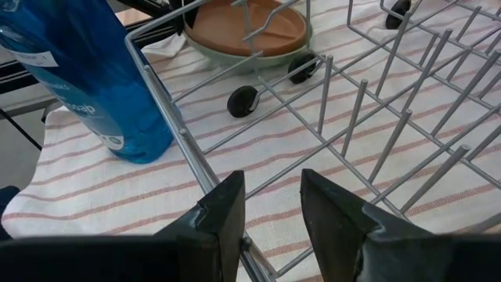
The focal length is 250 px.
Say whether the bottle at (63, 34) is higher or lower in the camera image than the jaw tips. higher
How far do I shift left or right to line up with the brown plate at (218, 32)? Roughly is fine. left 57 mm
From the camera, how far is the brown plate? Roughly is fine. 349 mm
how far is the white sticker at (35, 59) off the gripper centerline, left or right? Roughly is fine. left 185 mm
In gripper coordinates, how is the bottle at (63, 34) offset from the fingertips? left 159 mm / up 63 mm / forward 117 mm
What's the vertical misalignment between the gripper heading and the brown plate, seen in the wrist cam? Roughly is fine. up 71 mm
